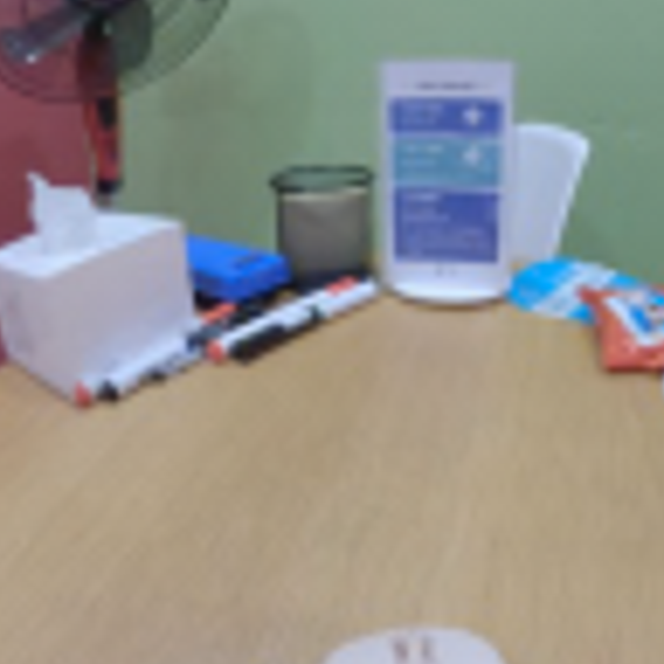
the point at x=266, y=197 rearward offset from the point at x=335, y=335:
0.962m.
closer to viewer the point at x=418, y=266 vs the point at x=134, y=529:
The point at x=134, y=529.
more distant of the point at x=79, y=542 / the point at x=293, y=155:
The point at x=293, y=155.
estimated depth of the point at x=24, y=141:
1.282m.
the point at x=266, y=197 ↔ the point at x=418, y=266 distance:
0.985m.
